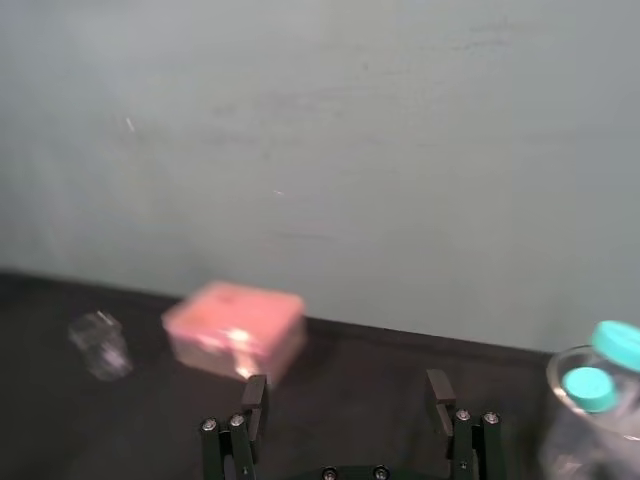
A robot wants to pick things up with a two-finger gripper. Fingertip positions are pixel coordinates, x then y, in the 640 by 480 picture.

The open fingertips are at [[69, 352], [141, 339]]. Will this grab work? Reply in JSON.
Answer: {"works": true}

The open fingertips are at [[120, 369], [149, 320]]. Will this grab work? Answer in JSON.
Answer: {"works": false, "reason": "slips"}

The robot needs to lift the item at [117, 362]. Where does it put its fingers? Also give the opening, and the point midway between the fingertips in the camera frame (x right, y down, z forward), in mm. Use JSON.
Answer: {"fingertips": [[71, 363], [132, 337]], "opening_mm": 60, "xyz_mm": [-234, 110, 414]}

